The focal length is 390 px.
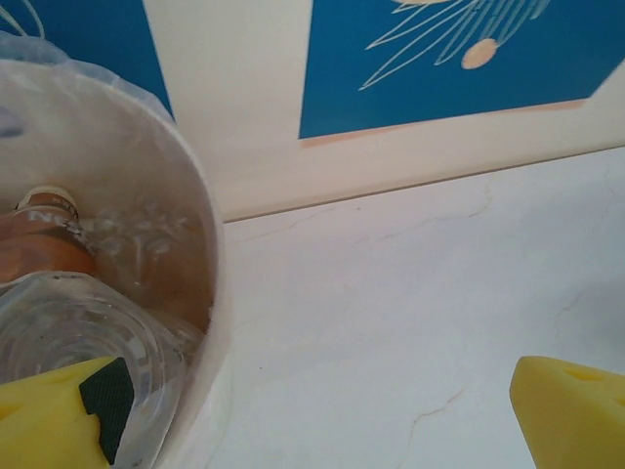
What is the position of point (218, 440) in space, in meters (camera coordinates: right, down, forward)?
(-0.095, 0.207, 0.382)

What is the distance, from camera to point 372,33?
13.26 inches

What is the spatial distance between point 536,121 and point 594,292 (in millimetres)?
247

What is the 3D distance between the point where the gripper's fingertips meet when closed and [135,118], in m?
0.198

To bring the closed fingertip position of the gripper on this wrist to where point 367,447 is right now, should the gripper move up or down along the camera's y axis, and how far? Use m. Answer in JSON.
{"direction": "down", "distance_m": 0.186}

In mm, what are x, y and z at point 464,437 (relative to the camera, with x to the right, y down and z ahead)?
(163, 219, 410)

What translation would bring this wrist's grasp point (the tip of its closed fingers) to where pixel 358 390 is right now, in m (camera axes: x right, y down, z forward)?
(0.049, 0.138, 0.330)

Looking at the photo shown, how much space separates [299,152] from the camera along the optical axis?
446 mm

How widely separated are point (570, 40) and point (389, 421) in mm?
458

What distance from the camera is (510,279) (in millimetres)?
513

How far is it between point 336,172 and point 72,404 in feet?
1.465

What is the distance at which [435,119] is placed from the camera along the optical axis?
0.466m

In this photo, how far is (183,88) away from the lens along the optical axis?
329mm

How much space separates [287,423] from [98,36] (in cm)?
38.4

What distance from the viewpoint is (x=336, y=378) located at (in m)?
0.427

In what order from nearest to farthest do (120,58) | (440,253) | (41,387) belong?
(41,387) < (120,58) < (440,253)

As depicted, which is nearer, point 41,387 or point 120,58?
point 41,387

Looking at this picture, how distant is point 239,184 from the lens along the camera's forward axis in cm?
46.2

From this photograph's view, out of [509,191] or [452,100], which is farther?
[509,191]

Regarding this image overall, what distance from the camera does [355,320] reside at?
462 mm

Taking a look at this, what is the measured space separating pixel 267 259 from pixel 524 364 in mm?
416

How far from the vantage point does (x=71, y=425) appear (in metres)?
0.074

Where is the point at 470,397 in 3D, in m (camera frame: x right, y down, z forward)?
(0.178, 0.185, 0.432)

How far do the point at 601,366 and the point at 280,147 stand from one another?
46.9cm

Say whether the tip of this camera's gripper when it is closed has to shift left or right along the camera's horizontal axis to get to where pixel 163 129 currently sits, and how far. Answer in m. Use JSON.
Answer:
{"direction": "left", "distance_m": 0.084}

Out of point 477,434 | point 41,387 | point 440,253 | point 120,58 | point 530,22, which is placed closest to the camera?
point 41,387

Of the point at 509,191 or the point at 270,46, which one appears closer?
the point at 270,46
